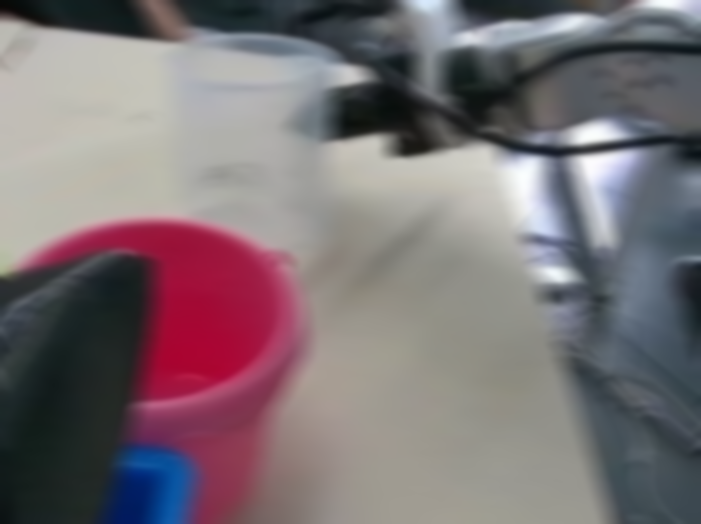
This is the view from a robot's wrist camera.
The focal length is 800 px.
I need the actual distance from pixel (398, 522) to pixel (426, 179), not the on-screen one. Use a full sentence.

The distance from pixel (398, 522) to pixel (426, 179) is 25.2 centimeters.

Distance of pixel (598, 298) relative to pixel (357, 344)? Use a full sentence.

A straight line from pixel (357, 344) to pixel (598, 298) would be 116.2 centimeters long.

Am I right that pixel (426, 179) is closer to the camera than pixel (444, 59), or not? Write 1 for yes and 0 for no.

0

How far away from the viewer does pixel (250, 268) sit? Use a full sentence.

Pixel (250, 268) is at a depth of 30.3 centimeters.

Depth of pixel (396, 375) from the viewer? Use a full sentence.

Along the camera's viewing axis, pixel (396, 375) is 37.4 centimeters out.

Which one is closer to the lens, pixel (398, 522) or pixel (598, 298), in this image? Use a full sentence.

Of pixel (398, 522) and pixel (598, 298), nearest the camera position is pixel (398, 522).

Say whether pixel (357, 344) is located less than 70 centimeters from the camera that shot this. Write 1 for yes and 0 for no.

1

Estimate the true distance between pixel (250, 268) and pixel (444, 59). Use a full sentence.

Going straight from pixel (250, 268) to pixel (444, 59) covers 18.0 centimeters.

